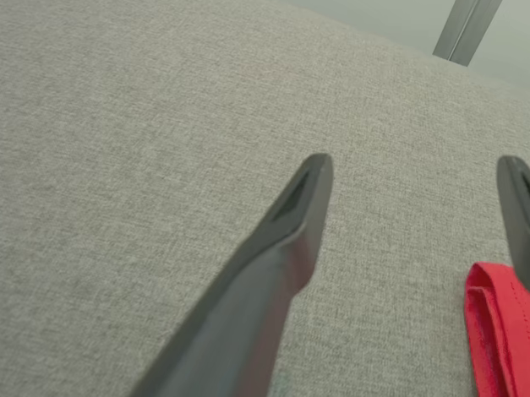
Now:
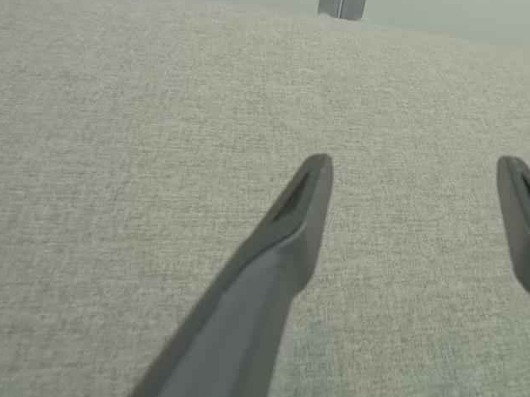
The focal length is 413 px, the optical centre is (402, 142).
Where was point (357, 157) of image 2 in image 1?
[492, 173]
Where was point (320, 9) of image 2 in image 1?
[434, 52]
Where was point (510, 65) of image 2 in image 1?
out of view
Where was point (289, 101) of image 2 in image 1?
[444, 123]
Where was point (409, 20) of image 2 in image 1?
[509, 76]
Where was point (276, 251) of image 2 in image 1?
on the gripper
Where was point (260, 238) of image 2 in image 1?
on the gripper
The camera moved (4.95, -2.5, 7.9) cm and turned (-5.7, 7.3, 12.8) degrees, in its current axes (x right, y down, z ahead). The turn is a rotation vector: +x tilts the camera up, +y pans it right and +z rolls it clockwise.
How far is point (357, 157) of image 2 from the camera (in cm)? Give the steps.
Same point in image 1: (492, 173)
Lens distortion: small
Without the rotation = (492, 173) rotated by (5.7, -7.3, -12.8) degrees = (438, 117)
Shift in x = 438 - 357 = 81 px
Pixels from centre = 438 - 402 = 36 px
Depth = (focal length * move right - pixels from centre * move ahead) / shift = (413 * 4.95 - 36 * 7.9) / 81 = (2044.35 - 284.4) / 81 = 1759.95 / 81 = 21.7 cm
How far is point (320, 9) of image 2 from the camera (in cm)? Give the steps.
Same point in image 1: (434, 52)
Lens distortion: small
Without the rotation = (434, 52) rotated by (5.7, -7.3, -12.8) degrees = (356, 9)
Shift in x = 356 - 320 = 36 px
Pixels from centre = 356 - 402 = -46 px
Depth = (focal length * move right - pixels from centre * move ahead) / shift = (413 * 4.95 - (-46) * 7.9) / 36 = (2044.35 - (-363.4)) / 36 = 2407.75 / 36 = 66.9 cm
